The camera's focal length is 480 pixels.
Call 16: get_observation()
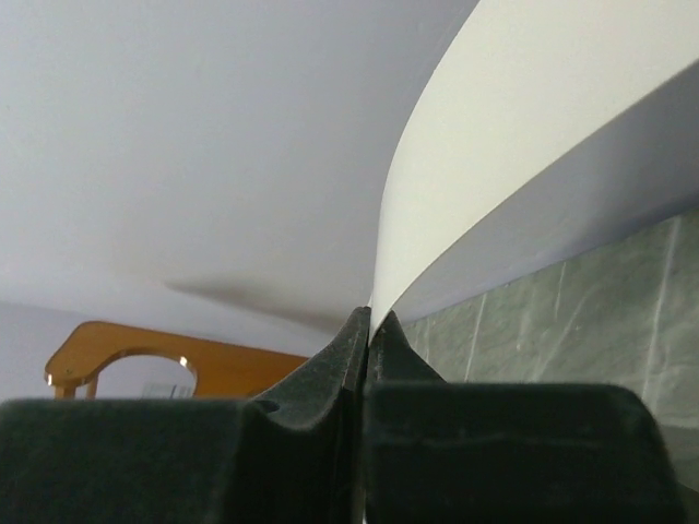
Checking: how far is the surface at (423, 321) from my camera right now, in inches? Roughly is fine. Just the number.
16

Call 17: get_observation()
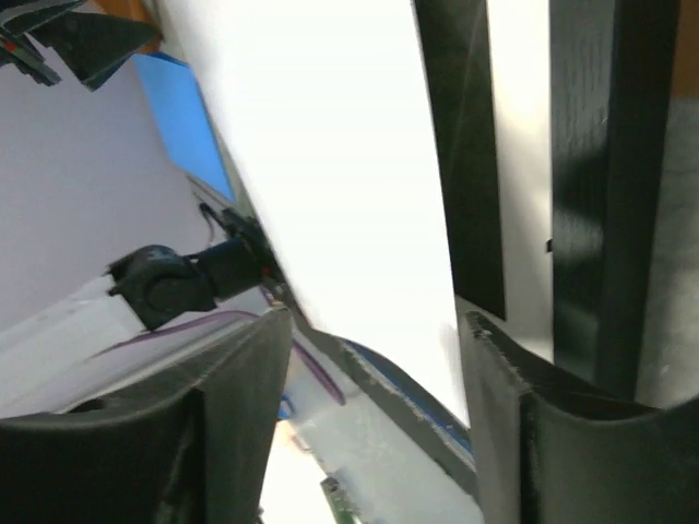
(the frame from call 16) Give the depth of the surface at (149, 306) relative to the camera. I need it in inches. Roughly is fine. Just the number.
26

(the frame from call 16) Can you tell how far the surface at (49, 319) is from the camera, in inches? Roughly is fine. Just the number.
33

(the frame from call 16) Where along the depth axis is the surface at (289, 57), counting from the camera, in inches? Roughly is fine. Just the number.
7

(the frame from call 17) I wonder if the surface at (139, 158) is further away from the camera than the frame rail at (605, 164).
Yes

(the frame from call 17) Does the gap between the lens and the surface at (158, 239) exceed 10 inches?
Yes

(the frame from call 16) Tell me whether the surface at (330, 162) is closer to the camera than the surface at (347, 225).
Yes

